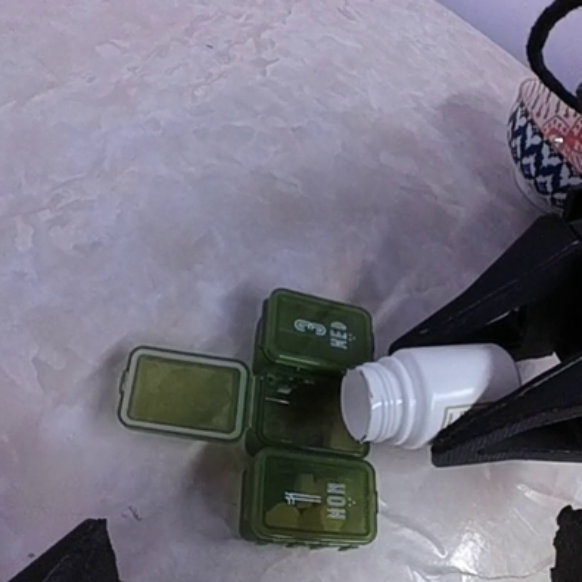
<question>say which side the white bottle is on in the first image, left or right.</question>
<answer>right</answer>
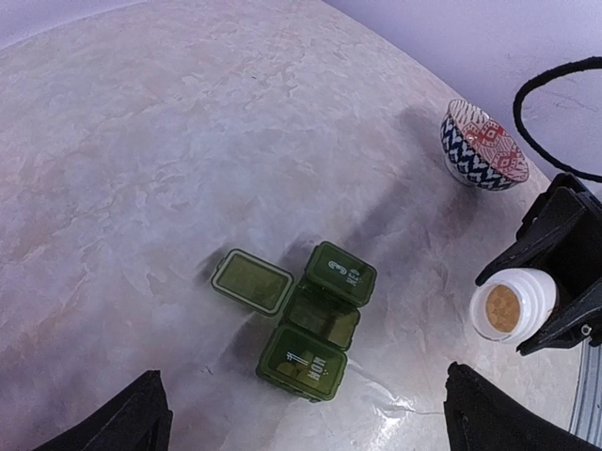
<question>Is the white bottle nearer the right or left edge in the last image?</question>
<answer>right</answer>
